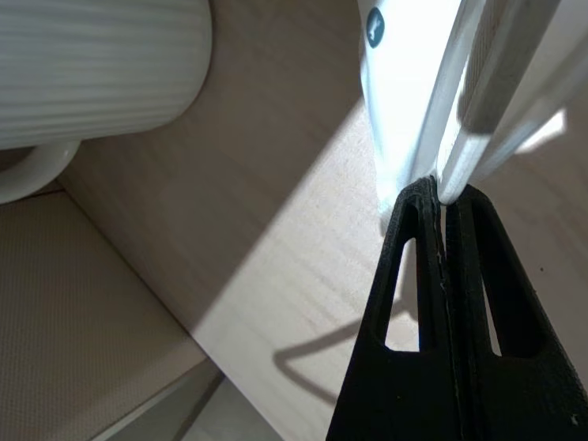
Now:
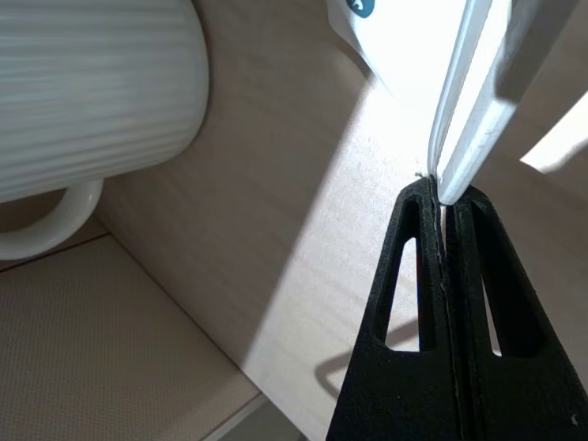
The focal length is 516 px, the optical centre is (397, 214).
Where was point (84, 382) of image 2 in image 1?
[38, 334]
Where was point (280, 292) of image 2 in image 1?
[247, 266]
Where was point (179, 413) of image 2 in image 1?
[131, 371]
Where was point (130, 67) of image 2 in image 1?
[146, 42]
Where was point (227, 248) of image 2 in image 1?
[197, 219]
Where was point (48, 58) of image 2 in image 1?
[79, 25]
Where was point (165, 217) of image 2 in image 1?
[133, 182]
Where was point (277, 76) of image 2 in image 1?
[279, 71]
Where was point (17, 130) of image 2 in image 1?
[40, 88]
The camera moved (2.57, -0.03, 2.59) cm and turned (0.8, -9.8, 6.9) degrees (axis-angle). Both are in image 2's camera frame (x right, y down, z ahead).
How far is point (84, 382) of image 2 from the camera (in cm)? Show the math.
Match in image 1: (38, 334)
Lens distortion: small
With the camera's turn undone = (38, 334) rotated by (-0.8, 9.8, -6.9) degrees = (170, 364)
Disparity in x = 170 - 84 = 86 px
Pixels from centre = 170 - 397 = -227 px
Depth = (focal length × move right - pixels from centre × move ahead) / disparity = (516 × 2.57 - (-227) × 2.59) / 86 = (1326.12 - (-587.93)) / 86 = 1914.05 / 86 = 22.3 cm
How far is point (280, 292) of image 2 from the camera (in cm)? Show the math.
Match in image 1: (247, 266)
Lens distortion: small
With the camera's turn undone = (247, 266) rotated by (-0.8, 9.8, -6.9) degrees = (346, 283)
Disparity in x = 346 - 280 = 66 px
Pixels from centre = 346 - 397 = -51 px
Depth = (focal length × move right - pixels from centre × move ahead) / disparity = (516 × 2.57 - (-51) × 2.59) / 66 = (1326.12 - (-132.09)) / 66 = 1458.21 / 66 = 22.1 cm
